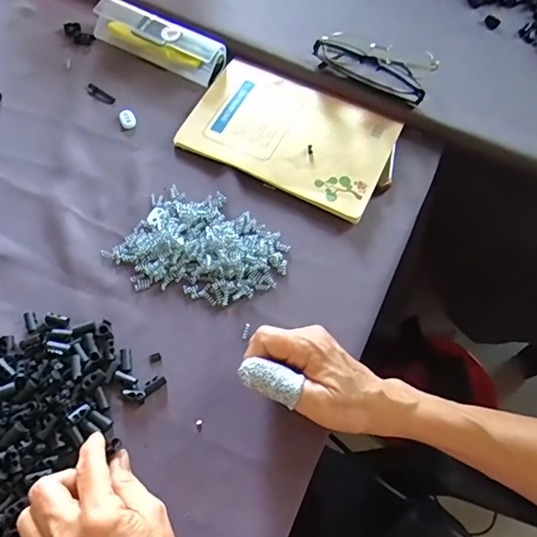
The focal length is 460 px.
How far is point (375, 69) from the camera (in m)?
0.491
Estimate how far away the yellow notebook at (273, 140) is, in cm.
48.5
